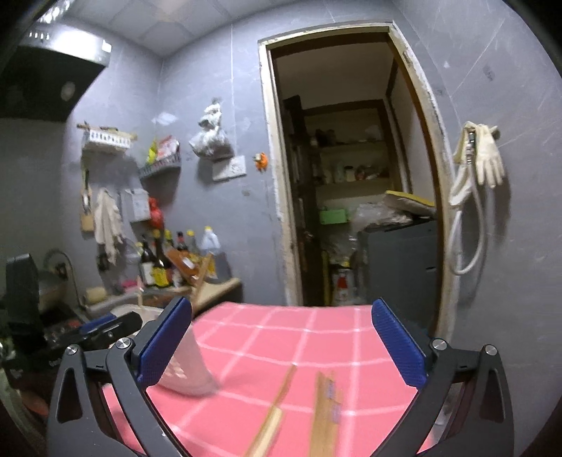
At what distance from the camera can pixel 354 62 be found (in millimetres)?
1310

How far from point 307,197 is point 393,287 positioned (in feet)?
2.972

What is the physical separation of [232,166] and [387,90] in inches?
67.19

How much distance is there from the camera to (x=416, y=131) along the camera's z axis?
1.194 metres

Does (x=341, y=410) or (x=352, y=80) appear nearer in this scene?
(x=341, y=410)

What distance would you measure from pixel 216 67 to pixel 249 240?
0.997m

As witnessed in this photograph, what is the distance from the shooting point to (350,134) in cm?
195.5

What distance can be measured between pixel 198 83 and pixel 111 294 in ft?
3.989

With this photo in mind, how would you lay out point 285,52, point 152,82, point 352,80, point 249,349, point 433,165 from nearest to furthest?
point 249,349 → point 433,165 → point 285,52 → point 152,82 → point 352,80

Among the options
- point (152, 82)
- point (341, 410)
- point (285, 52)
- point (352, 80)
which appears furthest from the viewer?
point (352, 80)

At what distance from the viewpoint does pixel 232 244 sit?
0.976 metres

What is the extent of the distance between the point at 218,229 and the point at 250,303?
38.0 centimetres

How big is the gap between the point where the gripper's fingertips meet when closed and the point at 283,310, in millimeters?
445

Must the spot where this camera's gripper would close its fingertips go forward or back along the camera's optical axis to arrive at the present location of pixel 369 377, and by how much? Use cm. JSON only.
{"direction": "forward", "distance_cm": 13.1}

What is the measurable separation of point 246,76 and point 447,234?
119.4 centimetres

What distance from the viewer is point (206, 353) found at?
371 mm

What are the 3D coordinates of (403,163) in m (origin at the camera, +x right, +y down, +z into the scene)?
(1.162, -0.667, 1.705)

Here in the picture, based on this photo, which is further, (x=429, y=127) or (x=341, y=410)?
(x=429, y=127)

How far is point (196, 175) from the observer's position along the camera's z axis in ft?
3.293

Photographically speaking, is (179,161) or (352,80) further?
(352,80)

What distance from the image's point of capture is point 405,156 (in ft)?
5.316

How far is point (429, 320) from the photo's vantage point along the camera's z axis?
103.8 centimetres

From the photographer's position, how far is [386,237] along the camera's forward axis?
110.1 centimetres

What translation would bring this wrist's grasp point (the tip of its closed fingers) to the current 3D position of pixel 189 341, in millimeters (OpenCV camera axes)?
(-126, 113, 129)

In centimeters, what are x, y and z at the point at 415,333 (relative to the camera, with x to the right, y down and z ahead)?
(5.7, 4.2, 7.1)

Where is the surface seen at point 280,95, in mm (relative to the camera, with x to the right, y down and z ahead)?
(10, -724, 952)

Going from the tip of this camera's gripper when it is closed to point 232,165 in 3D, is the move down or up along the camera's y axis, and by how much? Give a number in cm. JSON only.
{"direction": "up", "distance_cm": 35.3}
